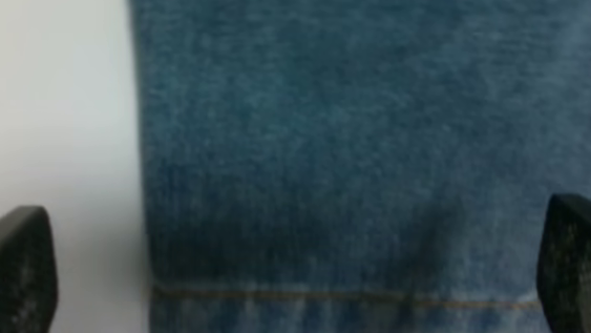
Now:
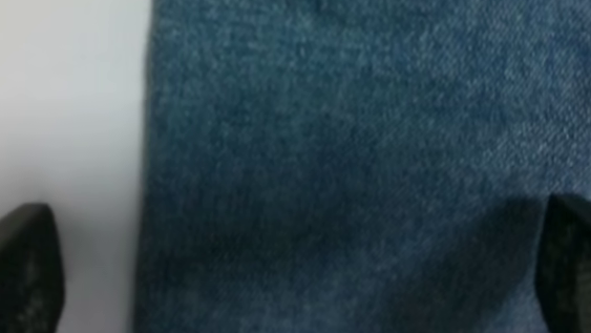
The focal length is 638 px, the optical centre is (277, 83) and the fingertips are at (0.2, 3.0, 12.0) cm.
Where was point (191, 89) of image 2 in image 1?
[170, 3]
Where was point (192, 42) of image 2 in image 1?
out of view
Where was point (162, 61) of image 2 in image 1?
out of view
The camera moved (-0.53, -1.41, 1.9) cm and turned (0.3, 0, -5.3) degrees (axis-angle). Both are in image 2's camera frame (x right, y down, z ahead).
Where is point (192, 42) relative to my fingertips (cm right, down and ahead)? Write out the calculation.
Same point in image 1: out of view, so can't triangulate
Depth by eye ≈ 11.4 cm
Right of the camera = (x - centre x) × depth / focal length = (192 - 277) × 11.4 / 638 = -1.5 cm
Down from the camera = (y - centre y) × depth / focal length = (42 - 83) × 11.4 / 638 = -0.7 cm
From the fingertips = (right, down, depth) - fingertips = (-1.5, -0.7, 11.4) - (0.2, 3.0, 12.0) = (-1.7, -3.7, -0.6) cm
Between the fingers? no
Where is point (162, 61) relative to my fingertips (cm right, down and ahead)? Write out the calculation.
Same point in image 1: out of view, so can't triangulate
Depth by eye ≈ 11.5 cm
Right of the camera = (x - centre x) × depth / focal length = (162 - 277) × 11.5 / 638 = -2.1 cm
Down from the camera = (y - centre y) × depth / focal length = (61 - 83) × 11.5 / 638 = -0.4 cm
From the fingertips = (right, down, depth) - fingertips = (-2.1, -0.4, 11.5) - (0.2, 3.0, 12.0) = (-2.3, -3.4, -0.5) cm
Between the fingers? no
